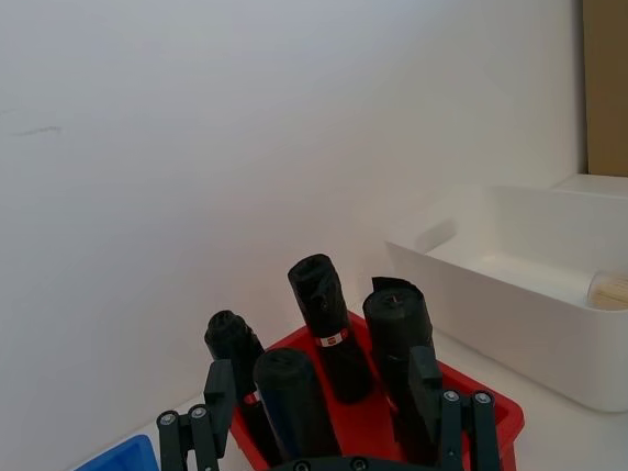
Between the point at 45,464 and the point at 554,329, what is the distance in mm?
533

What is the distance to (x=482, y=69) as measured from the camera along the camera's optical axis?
67.5cm

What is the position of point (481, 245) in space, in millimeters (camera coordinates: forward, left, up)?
(629, -241, -14)

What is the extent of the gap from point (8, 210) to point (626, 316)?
53.2 centimetres

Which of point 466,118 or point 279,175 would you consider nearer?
point 279,175

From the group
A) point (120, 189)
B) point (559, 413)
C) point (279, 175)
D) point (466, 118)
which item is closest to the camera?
point (559, 413)

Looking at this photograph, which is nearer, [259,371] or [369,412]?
[259,371]

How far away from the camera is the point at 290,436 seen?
0.288 m

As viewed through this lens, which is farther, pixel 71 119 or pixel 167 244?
pixel 167 244

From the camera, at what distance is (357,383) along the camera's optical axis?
443mm

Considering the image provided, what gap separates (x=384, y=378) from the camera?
1.097 ft

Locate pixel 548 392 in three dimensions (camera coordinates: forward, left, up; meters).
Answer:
(0.407, -0.218, -0.146)

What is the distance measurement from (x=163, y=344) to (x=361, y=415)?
24.2 centimetres

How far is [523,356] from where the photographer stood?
0.413m

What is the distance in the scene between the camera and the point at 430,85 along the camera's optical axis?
632mm

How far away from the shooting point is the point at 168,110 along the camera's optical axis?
1.516 feet

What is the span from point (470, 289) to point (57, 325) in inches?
16.75

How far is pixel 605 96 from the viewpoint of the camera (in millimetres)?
749

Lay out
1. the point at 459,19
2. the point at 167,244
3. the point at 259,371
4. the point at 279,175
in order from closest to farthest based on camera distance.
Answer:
1. the point at 259,371
2. the point at 167,244
3. the point at 279,175
4. the point at 459,19

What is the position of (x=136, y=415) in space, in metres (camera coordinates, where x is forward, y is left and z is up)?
(0.510, 0.210, -0.214)

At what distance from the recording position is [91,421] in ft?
1.585

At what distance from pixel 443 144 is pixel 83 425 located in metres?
0.606

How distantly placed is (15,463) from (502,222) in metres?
0.650
